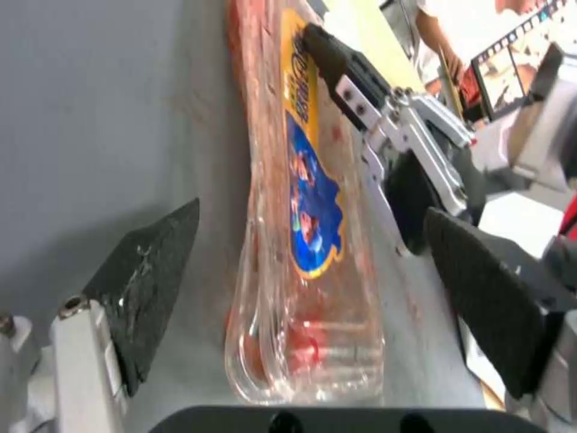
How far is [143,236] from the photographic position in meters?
0.095

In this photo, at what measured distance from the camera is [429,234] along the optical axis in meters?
0.122

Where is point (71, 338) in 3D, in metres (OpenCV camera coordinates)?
(-0.048, 0.020, 0.065)

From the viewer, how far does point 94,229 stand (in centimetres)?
10.3

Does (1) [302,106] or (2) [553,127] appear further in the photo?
(1) [302,106]

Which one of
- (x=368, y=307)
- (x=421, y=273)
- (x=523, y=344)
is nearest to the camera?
(x=523, y=344)

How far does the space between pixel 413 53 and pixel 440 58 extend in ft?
0.763

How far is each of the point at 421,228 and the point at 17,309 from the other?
0.499 ft

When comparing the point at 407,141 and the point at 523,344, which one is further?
the point at 407,141

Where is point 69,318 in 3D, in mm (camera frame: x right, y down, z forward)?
(-51, 18, 68)

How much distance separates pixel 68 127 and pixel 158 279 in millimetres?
57

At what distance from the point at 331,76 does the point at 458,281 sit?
0.100 meters

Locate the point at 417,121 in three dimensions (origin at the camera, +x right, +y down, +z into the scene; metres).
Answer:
(0.061, -0.034, 0.139)

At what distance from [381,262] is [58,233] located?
8.68 inches

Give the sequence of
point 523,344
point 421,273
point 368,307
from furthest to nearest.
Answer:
point 421,273
point 368,307
point 523,344

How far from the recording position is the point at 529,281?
7.7 cm

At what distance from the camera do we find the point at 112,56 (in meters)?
0.126

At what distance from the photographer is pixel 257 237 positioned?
0.117 metres

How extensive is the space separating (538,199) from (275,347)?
0.123 m

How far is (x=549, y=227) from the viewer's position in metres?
0.127

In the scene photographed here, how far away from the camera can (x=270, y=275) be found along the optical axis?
0.115 metres

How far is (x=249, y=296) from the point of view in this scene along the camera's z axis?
0.113 m

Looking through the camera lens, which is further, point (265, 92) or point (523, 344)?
point (265, 92)
